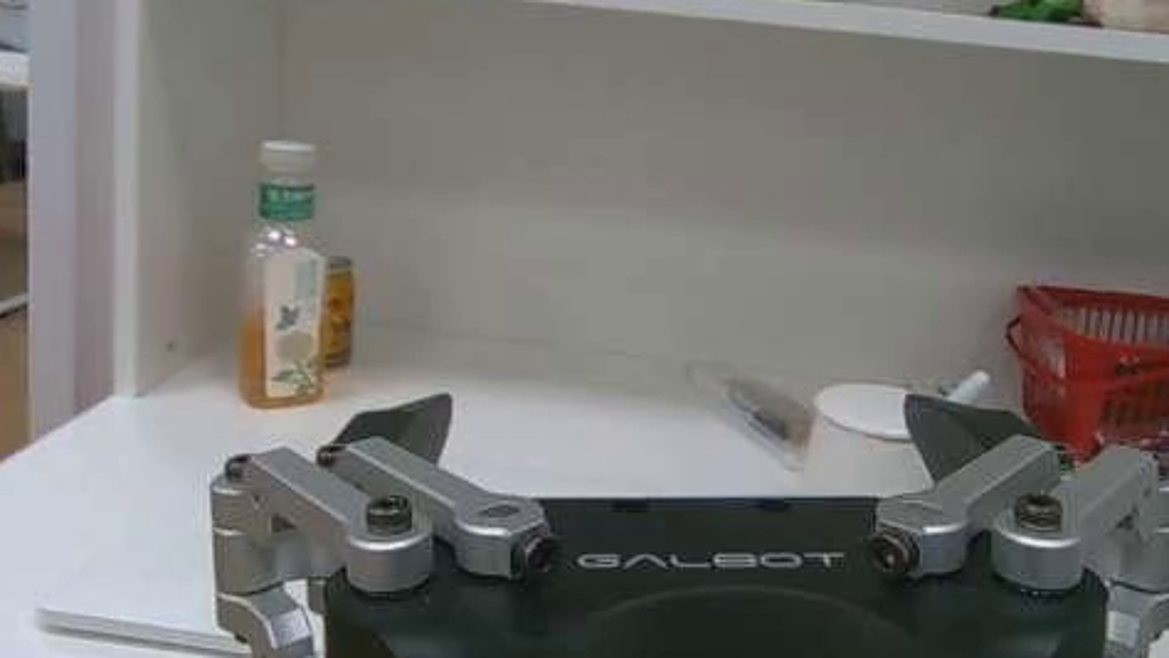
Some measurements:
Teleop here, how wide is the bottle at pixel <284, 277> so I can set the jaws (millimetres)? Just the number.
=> 55
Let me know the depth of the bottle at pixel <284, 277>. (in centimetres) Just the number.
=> 70.3
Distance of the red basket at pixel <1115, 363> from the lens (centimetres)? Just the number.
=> 71.5
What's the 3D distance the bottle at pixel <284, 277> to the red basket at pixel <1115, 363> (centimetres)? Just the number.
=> 61.2
